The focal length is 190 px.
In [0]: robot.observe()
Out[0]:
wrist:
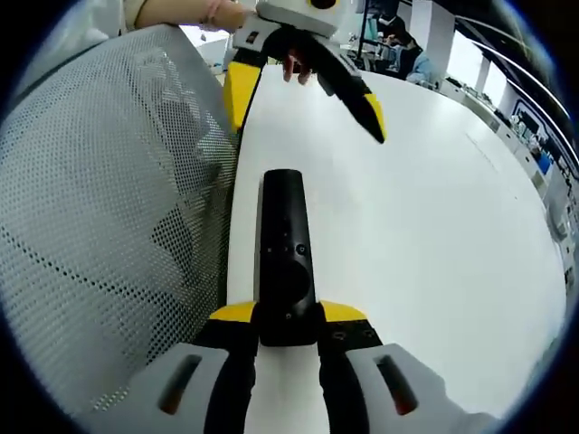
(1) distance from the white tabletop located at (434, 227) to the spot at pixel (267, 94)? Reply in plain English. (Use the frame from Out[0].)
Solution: Just about 15.5 in.
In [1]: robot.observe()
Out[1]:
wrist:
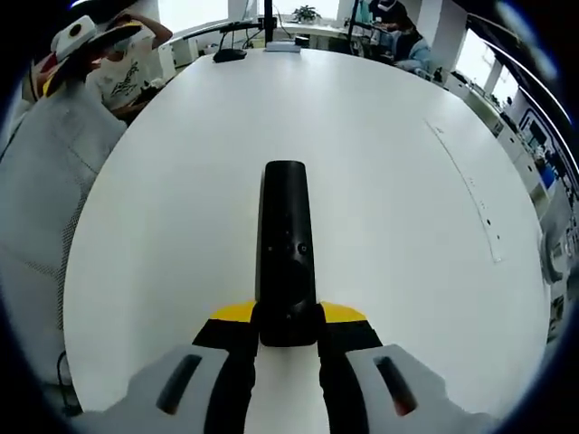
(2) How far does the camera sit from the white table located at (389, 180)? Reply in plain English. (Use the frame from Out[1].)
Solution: 7.3 in from the camera.
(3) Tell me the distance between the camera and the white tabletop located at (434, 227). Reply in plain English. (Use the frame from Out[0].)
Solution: Somewhere near 6.3 in.
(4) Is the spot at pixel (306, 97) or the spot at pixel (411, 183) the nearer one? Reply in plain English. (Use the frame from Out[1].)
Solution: The spot at pixel (411, 183) is the nearer one.
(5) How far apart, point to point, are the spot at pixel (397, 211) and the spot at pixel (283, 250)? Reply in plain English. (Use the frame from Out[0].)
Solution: They're about 4.9 in apart.
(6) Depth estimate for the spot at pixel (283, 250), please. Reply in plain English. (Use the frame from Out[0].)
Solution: 5.4 in.
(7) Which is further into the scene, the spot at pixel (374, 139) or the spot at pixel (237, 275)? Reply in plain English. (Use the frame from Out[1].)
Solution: The spot at pixel (374, 139), by depth.
